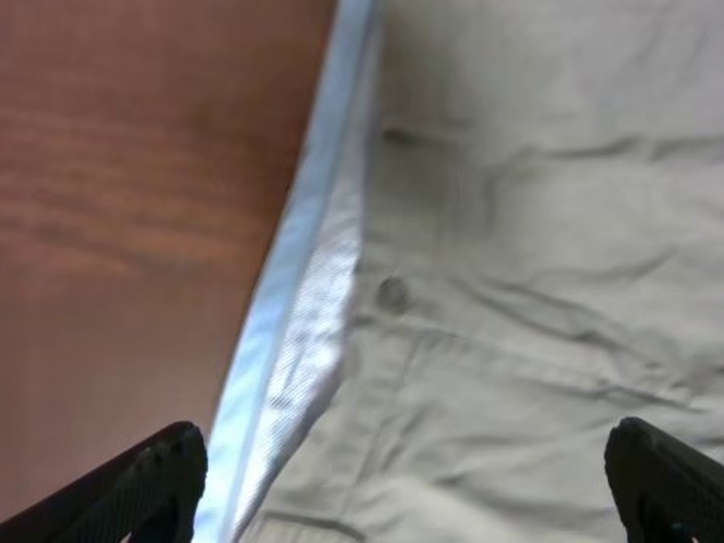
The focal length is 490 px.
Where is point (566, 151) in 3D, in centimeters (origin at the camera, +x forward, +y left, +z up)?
(26.8, -11.6, 6.8)

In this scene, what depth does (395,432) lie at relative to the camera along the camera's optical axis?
224mm

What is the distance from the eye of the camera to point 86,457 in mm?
223

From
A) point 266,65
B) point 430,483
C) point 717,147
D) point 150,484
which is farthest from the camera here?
point 717,147

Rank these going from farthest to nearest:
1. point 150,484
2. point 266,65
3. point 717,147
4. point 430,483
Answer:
point 717,147 > point 266,65 > point 430,483 > point 150,484

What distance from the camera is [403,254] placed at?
250 millimetres

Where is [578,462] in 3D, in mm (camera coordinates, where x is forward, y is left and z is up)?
(230, -106, -94)

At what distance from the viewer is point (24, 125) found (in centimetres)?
23.4

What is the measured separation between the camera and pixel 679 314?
0.263 m

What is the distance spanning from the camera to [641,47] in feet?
0.925

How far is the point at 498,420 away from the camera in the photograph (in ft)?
0.749

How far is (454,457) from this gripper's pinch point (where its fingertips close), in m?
0.143

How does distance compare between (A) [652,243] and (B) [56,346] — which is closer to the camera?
(B) [56,346]

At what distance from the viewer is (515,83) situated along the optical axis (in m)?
0.268

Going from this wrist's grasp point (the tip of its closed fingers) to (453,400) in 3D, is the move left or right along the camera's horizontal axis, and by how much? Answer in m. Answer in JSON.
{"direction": "right", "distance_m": 0.035}

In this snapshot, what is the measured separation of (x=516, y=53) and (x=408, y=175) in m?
0.099

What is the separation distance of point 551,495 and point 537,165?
0.562 ft

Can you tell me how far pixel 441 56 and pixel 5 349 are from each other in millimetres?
251

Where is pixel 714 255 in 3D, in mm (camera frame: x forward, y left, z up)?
(273, -211, 10)

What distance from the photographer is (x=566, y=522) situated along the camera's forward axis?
0.738 feet

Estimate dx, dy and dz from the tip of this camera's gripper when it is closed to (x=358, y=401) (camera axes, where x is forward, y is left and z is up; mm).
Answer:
(132, 9, -26)

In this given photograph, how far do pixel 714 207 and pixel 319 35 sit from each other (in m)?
0.251

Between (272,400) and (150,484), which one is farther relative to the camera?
(272,400)

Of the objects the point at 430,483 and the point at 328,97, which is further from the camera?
the point at 328,97

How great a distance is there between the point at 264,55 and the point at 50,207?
0.123 metres

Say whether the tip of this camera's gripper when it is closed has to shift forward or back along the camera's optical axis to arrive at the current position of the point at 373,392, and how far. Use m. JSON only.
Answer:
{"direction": "forward", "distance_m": 0.133}

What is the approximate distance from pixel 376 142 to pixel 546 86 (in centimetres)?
10.6
